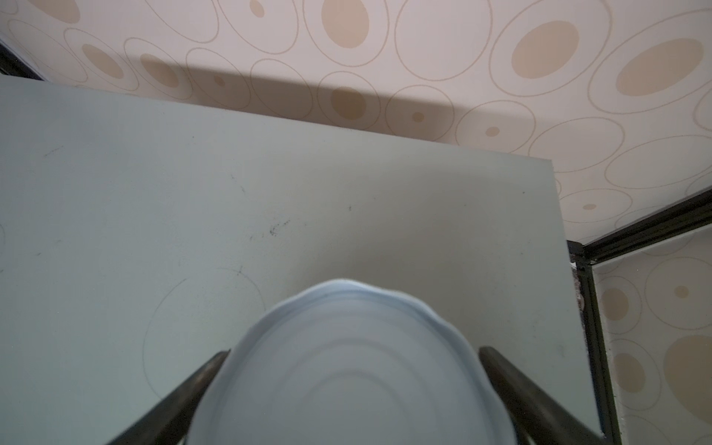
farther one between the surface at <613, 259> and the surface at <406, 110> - the surface at <613, 259>
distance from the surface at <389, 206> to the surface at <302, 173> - 6 cm
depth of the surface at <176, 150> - 17 cm
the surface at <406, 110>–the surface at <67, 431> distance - 41 cm
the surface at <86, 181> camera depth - 16 cm
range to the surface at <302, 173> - 16 cm
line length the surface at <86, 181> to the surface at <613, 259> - 78 cm
